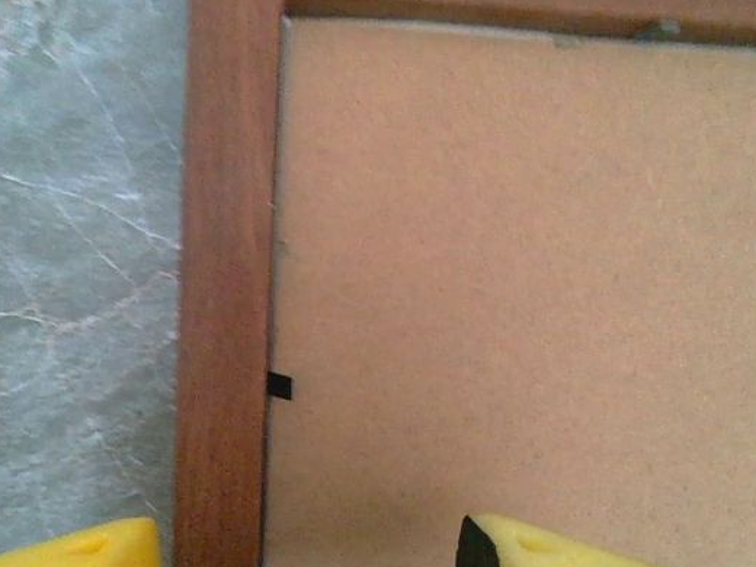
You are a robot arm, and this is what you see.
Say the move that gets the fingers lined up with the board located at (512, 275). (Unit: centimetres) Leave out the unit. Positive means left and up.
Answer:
(-4.0, 3.3)
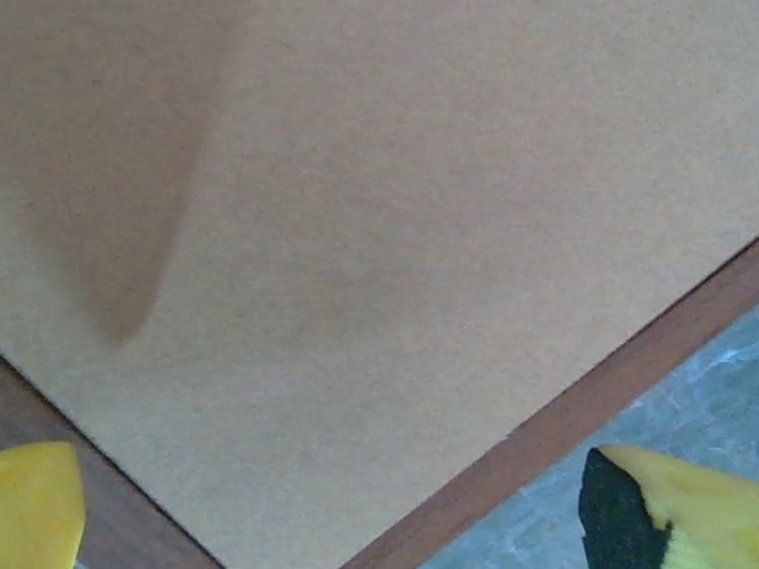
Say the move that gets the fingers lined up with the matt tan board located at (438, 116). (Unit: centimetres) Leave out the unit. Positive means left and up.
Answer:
(-1.8, 3.7)
